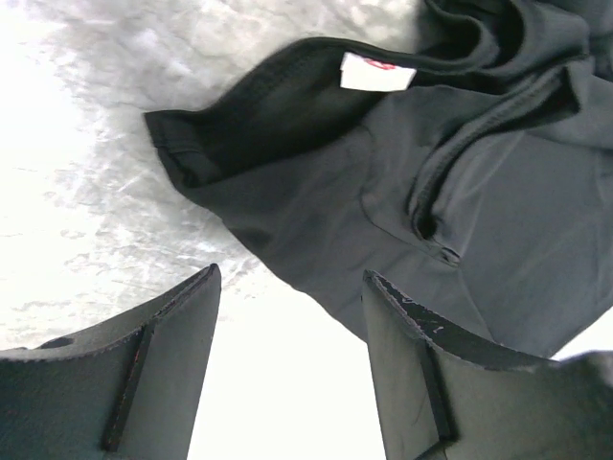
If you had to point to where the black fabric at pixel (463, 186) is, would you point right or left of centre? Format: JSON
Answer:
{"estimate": "right"}
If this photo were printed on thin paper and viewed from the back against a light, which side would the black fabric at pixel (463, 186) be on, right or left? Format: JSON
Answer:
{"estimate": "left"}
